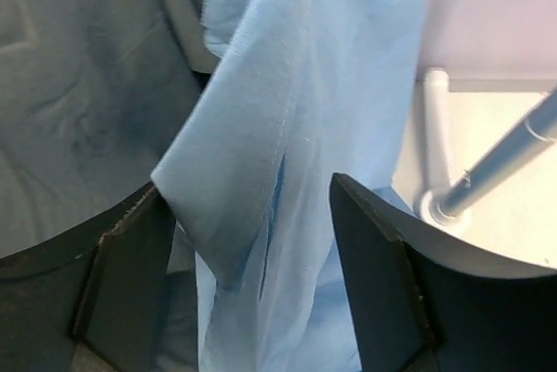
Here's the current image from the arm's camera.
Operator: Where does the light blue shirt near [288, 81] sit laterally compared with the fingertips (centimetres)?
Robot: right 1.1 centimetres
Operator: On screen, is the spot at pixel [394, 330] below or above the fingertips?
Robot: below
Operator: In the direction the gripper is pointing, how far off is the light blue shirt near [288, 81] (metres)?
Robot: 0.007 metres
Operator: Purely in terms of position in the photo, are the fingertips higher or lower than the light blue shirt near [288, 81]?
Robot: lower
